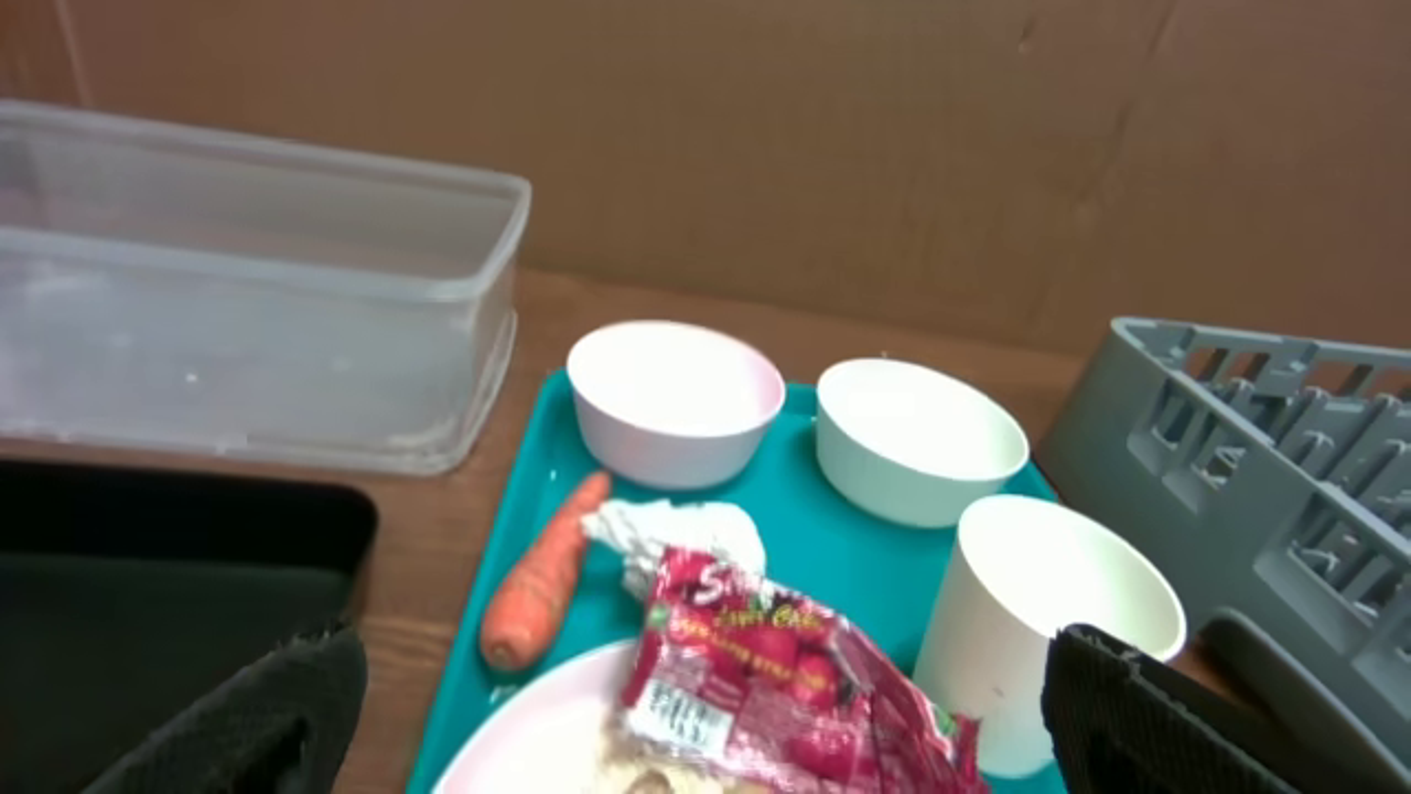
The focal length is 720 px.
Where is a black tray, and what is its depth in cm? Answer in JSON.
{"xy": [168, 570], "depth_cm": 28.2}
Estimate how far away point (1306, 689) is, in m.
0.297
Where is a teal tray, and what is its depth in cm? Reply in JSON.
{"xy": [825, 539], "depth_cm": 37.0}
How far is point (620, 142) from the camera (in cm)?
55.3
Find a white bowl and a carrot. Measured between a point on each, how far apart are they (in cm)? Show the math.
White bowl: at (677, 389), depth ≈ 43.3 cm
Carrot: at (521, 625), depth ≈ 25.7 cm
Gap across the image ≈ 10.0 cm
Depth gap = 43.3 − 25.7 = 17.6 cm
Distance = √(gap across the image² + depth gap²) = √(10.0² + 17.6²) = 20.2 cm
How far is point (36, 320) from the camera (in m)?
0.307
